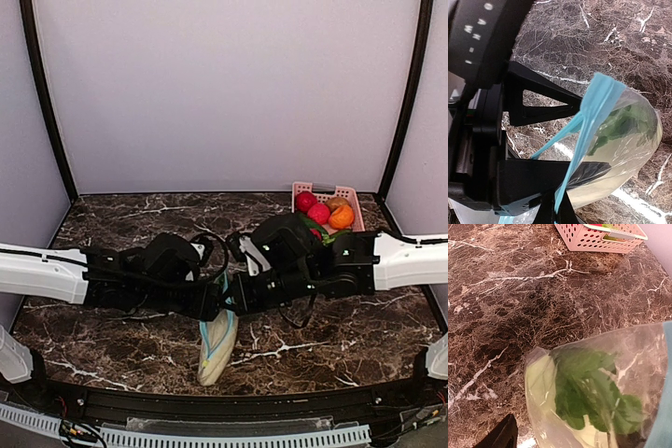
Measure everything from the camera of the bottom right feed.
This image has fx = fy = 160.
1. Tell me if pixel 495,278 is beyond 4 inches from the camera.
yes
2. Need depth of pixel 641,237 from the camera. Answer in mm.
Maybe 298 millimetres.
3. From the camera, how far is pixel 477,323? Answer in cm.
That's 21.2 centimetres.
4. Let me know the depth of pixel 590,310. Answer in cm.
The camera is 28.1 centimetres from pixel 590,310.
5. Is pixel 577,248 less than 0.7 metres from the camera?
yes
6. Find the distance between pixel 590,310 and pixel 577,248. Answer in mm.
It's about 142 millimetres.
